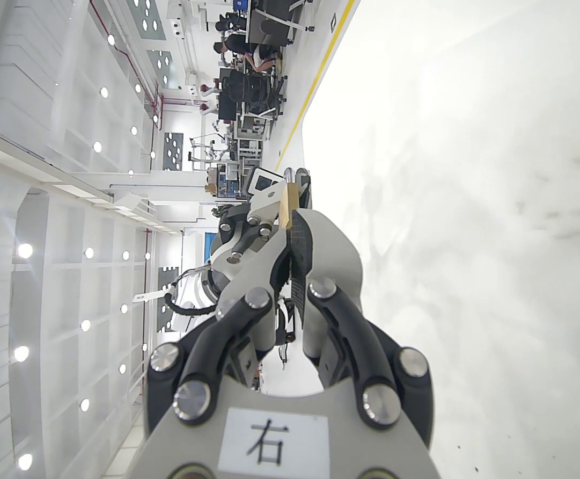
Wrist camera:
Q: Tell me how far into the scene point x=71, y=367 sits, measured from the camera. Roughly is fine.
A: 3.6 meters
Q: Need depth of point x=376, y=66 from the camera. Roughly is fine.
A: 0.3 meters
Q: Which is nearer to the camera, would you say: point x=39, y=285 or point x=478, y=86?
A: point x=478, y=86
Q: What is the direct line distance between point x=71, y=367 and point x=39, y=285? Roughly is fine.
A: 1.4 meters
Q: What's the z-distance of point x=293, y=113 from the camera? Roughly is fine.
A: 3.7 meters
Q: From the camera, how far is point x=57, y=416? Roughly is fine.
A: 3.2 meters
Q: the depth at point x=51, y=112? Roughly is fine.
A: 3.0 meters
